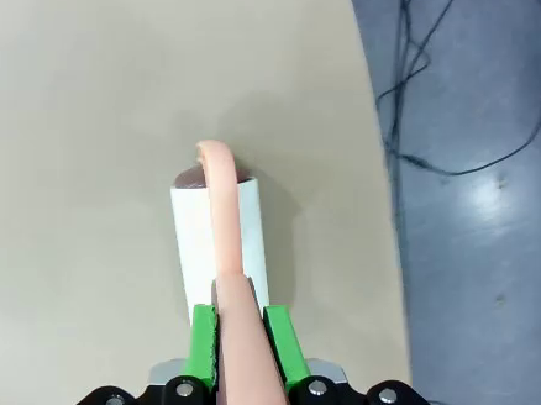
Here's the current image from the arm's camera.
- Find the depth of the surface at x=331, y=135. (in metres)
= 0.240
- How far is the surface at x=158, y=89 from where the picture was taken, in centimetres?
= 24.9
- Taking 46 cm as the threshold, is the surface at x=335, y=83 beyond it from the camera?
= nope
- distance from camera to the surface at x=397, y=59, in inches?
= 42.0
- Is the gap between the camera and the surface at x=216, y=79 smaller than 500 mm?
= yep
